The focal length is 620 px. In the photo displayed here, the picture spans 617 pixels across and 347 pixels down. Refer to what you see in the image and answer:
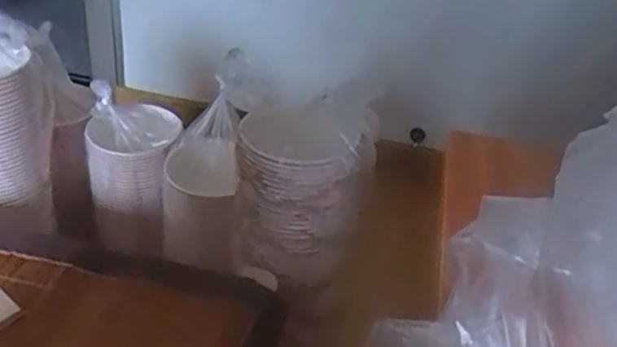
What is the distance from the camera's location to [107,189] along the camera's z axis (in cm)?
110.2

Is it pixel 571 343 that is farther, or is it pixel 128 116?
pixel 128 116

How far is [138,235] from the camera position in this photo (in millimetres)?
1130

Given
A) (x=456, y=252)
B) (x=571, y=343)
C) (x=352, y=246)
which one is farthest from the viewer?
(x=352, y=246)

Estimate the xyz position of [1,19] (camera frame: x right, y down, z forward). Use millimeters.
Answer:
(-454, -227, 924)

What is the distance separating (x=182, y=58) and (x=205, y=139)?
0.783m

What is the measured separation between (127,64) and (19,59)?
86.1cm

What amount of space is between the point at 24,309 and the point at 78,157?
437mm

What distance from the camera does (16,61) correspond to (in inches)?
37.39

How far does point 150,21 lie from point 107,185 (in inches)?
32.09

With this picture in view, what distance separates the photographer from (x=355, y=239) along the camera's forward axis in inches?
33.94

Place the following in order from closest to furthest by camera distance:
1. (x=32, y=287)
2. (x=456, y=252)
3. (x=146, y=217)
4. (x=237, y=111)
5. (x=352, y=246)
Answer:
(x=456, y=252) → (x=32, y=287) → (x=352, y=246) → (x=237, y=111) → (x=146, y=217)

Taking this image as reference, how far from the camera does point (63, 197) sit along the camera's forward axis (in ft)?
3.621

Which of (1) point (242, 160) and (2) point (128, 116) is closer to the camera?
(1) point (242, 160)

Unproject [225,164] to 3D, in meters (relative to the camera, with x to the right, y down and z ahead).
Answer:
(-0.134, -0.015, 1.001)

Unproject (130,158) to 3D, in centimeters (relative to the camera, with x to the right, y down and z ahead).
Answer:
(-30.5, -2.6, 107.2)

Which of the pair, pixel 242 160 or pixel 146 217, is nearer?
pixel 242 160

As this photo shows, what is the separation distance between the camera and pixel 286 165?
0.785 metres

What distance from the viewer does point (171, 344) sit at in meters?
0.719

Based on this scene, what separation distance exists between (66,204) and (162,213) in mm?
169

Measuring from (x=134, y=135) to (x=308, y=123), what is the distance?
403 millimetres

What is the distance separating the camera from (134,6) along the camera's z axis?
1.757m

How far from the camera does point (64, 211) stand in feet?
3.597
